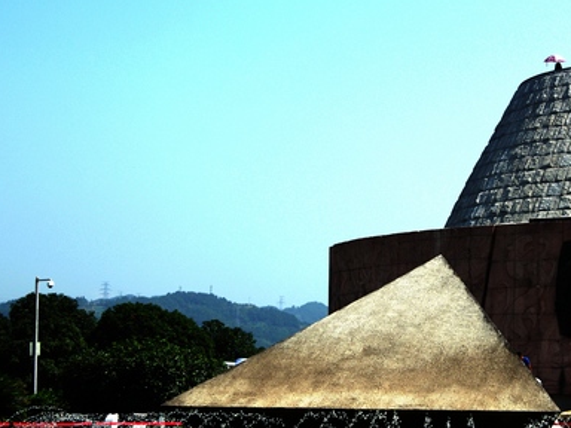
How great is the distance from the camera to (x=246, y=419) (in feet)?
36.6

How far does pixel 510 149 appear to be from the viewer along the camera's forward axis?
3488cm

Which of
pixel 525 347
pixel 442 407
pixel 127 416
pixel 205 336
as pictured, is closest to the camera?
pixel 442 407

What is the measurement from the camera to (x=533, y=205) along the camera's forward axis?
106 ft

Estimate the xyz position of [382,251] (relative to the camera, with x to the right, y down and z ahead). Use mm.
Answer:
(2391, 932, 29343)

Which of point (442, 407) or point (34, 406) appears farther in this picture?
point (34, 406)

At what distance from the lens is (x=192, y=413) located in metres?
11.4

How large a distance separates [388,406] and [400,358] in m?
0.74

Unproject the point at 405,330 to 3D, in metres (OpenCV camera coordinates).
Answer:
(1.16, 1.14, 11.60)

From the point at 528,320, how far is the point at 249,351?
53.7 metres

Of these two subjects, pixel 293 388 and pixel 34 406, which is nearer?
pixel 293 388

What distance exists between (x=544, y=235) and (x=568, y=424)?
19.3ft

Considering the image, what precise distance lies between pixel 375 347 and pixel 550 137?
76.7 ft

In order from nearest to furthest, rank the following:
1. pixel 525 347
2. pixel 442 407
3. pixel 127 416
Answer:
pixel 442 407, pixel 525 347, pixel 127 416

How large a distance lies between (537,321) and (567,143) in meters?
8.86

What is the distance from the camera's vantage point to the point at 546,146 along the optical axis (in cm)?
3354

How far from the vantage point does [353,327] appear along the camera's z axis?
1178cm

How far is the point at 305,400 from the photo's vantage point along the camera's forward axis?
10.9 meters

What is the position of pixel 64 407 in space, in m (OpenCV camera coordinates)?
(-6.05, 5.34, 33.42)

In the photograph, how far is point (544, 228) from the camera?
84.7 feet

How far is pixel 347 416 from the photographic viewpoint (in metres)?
10.8

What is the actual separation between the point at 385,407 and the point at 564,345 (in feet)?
50.8

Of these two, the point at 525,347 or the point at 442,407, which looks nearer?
the point at 442,407
